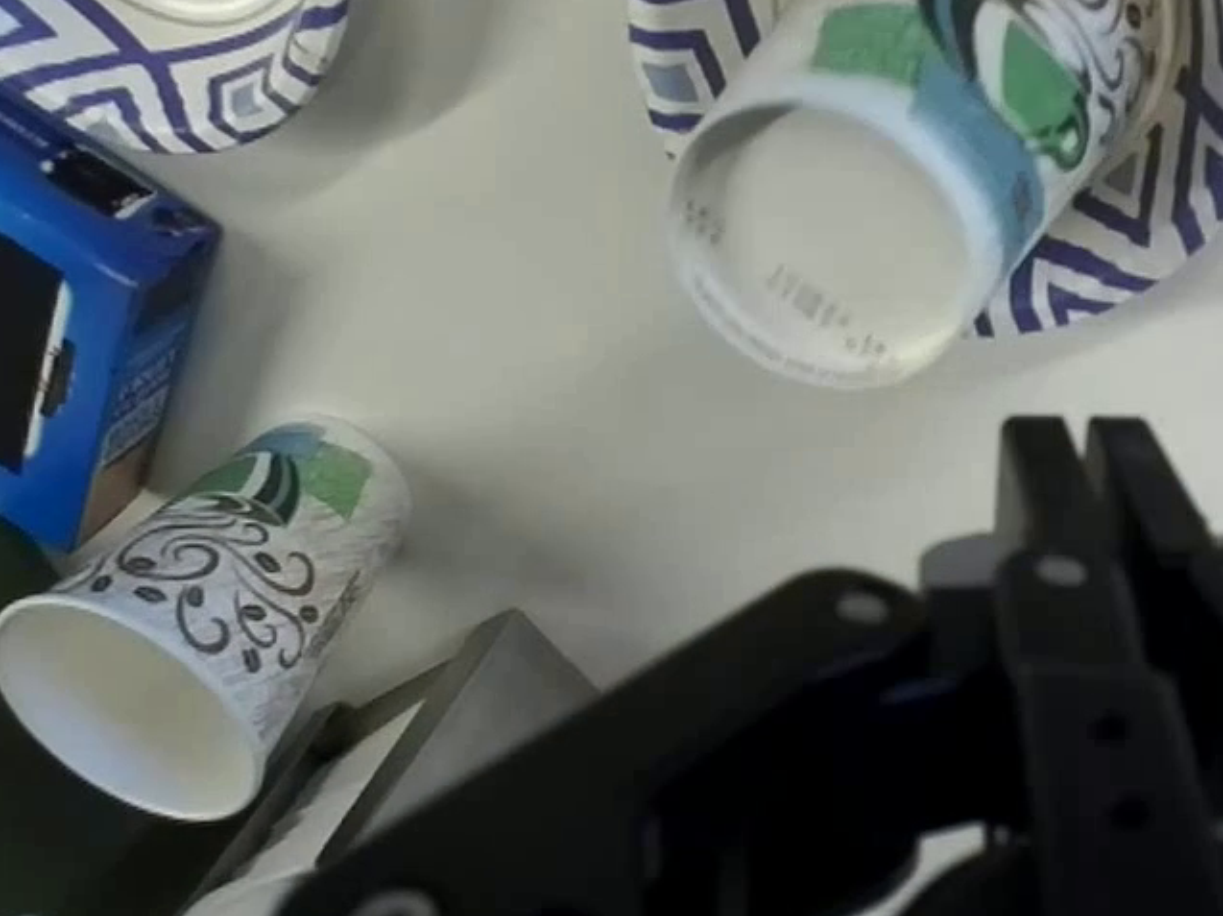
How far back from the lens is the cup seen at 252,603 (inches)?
About 16 inches

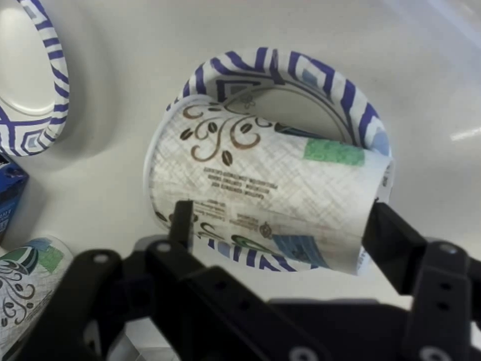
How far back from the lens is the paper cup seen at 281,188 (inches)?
About 7 inches

